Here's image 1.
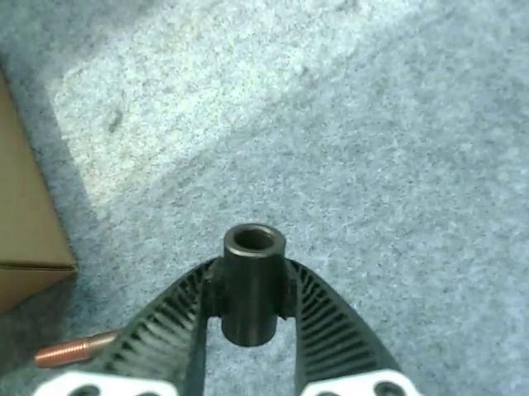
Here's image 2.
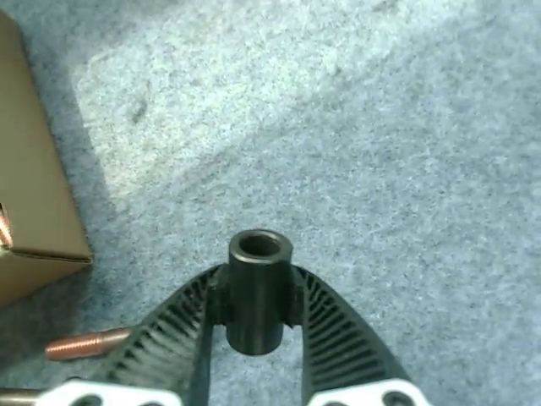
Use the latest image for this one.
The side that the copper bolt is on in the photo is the left.
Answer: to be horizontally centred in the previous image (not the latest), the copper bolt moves right.
